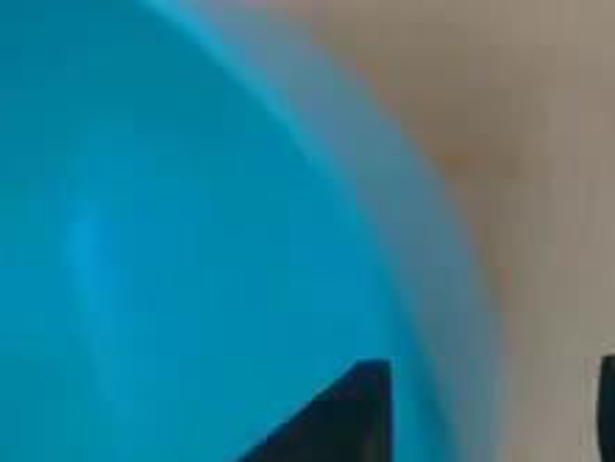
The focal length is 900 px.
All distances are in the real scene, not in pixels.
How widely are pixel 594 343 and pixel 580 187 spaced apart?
3.2 cm

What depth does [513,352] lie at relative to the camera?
0.186 meters

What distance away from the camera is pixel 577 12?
0.534ft

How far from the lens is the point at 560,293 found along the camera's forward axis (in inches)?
6.97

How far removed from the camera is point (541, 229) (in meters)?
0.176

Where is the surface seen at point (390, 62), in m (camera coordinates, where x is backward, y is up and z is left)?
(-0.186, 0.035, -0.018)

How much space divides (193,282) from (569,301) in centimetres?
7.8

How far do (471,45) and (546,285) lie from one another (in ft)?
0.165

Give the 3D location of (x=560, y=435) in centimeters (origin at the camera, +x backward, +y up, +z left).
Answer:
(-18.4, -4.3, -5.3)

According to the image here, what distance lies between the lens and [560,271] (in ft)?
0.578

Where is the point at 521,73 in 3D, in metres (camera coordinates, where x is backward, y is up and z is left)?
(-0.171, 0.030, -0.042)

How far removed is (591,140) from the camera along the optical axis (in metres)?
0.167

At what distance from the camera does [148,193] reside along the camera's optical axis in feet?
0.622

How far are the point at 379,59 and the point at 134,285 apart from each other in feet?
0.233

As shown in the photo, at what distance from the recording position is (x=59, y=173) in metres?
0.190

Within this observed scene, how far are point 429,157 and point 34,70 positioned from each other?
0.078 metres

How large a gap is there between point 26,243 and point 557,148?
11.1cm

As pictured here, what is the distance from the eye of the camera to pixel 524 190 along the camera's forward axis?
0.176m
